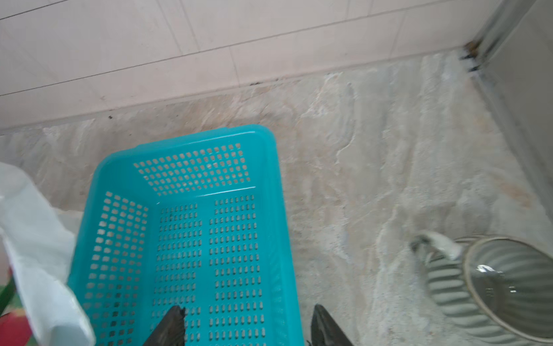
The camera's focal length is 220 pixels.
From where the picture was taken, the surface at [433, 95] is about 42.2 centimeters away.
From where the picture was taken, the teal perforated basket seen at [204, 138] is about 30.2 centimeters away.
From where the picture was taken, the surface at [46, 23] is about 35.9 centimeters away.
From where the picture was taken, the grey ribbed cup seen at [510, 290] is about 27.4 centimeters away.
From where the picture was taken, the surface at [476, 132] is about 38.3 centimeters away.
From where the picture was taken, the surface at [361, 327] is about 27.9 centimeters away.
